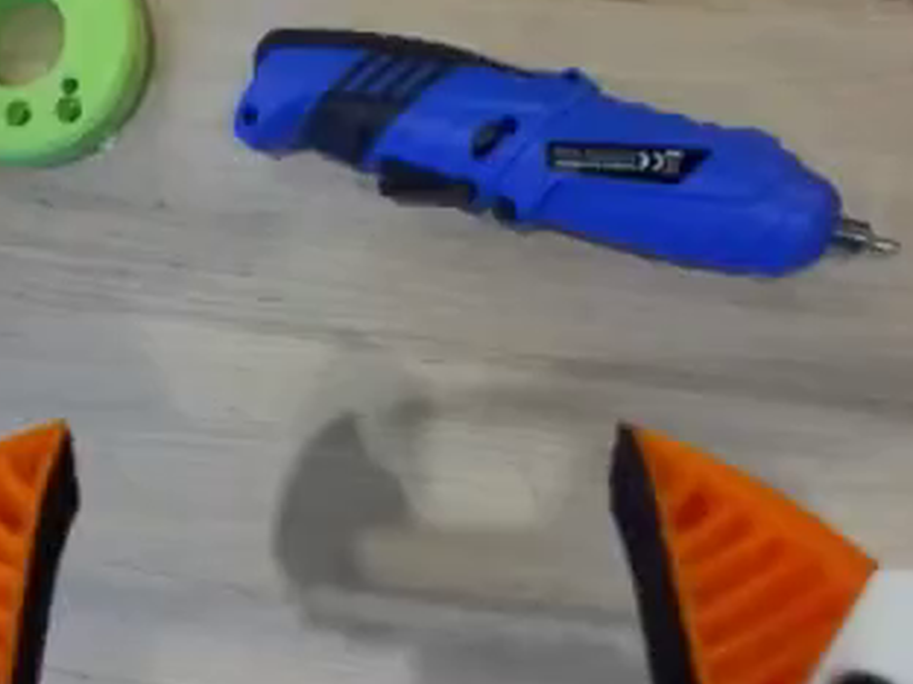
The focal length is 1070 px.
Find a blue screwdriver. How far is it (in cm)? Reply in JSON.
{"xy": [481, 135], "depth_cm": 35.2}
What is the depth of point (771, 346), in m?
0.380
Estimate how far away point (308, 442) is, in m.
0.398
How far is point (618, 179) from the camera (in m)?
0.343
